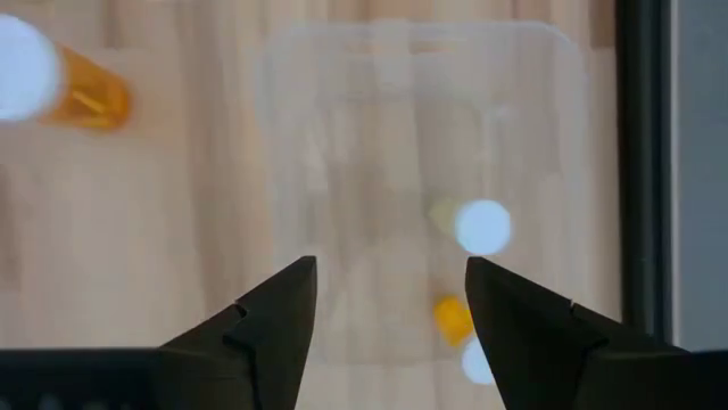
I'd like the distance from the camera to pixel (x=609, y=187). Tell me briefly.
23.8 centimetres.

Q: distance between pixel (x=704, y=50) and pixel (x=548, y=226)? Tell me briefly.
Estimated: 14.8 centimetres.

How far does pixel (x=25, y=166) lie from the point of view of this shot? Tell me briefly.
Roughly 21.8 centimetres.

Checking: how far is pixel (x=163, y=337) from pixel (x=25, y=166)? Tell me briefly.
Somewhere around 13.1 centimetres.

